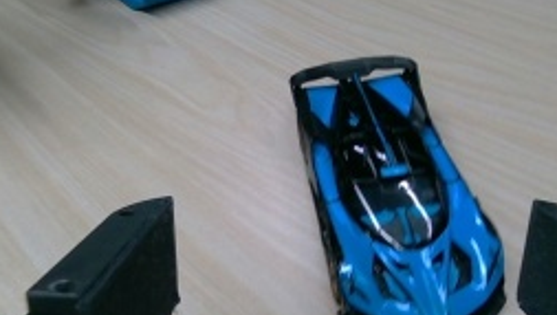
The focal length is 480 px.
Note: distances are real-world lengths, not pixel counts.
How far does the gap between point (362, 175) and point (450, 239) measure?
4.6cm

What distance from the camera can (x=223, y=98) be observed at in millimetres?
302

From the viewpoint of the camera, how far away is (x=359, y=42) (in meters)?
0.335

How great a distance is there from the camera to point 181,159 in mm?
264

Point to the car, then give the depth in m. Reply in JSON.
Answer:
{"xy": [390, 194], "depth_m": 0.198}

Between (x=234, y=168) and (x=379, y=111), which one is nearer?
(x=379, y=111)

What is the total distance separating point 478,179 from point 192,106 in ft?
0.559

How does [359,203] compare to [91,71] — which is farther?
[91,71]

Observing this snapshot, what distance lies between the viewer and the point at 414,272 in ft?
0.575

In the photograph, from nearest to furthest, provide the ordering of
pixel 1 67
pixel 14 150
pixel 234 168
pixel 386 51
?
pixel 234 168 < pixel 14 150 < pixel 386 51 < pixel 1 67

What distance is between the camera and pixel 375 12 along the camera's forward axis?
364 millimetres

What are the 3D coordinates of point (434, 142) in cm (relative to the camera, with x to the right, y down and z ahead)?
(7.3, -0.7, 21.9)

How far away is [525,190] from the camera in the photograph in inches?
8.88

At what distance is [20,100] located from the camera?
321 millimetres

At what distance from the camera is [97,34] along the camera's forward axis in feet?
1.236

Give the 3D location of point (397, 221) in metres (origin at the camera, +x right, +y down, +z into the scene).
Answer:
(0.048, 0.026, 0.189)

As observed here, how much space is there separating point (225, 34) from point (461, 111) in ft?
0.587

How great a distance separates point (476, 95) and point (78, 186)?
23.0 cm
